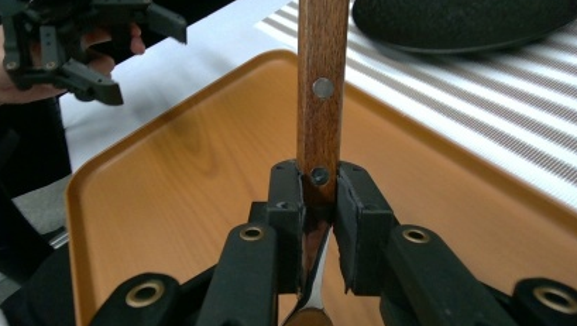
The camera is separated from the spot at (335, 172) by 88 mm.
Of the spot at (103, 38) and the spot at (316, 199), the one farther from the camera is the spot at (103, 38).
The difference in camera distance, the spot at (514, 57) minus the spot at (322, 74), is 181 mm.
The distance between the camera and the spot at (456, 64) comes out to 274 mm.
